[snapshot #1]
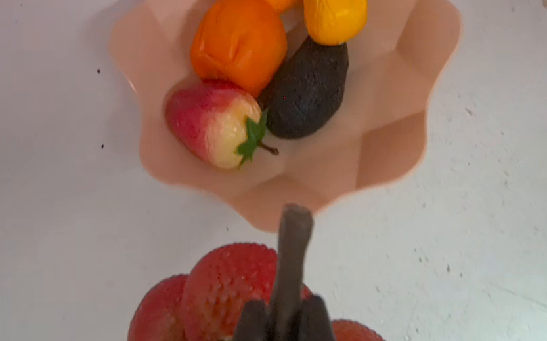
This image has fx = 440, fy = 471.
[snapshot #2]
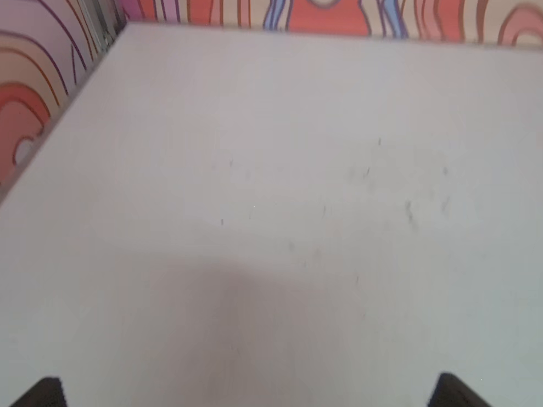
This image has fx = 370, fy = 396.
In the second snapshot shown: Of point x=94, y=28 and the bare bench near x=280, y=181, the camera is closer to the bare bench near x=280, y=181.
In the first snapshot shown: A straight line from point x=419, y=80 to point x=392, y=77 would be 24 millimetres long.
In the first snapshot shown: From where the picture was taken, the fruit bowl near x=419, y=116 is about 307 millimetres away.
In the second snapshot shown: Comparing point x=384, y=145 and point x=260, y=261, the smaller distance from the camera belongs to point x=260, y=261.
